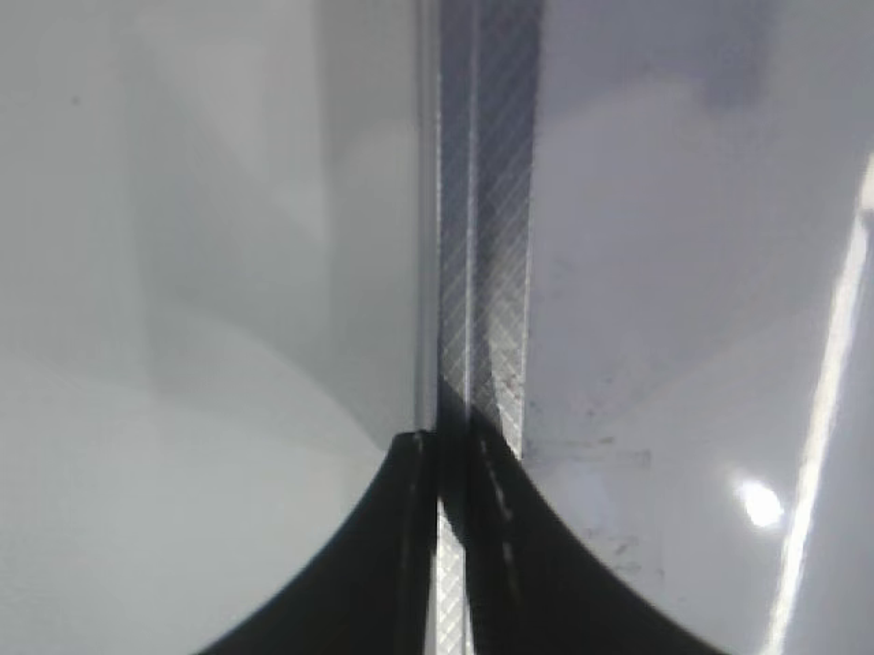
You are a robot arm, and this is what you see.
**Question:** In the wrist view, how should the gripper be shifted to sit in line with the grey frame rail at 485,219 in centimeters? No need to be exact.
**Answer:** 1 cm right, 4 cm up

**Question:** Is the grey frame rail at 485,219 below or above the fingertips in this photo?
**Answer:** above

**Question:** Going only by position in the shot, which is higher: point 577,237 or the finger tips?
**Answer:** point 577,237

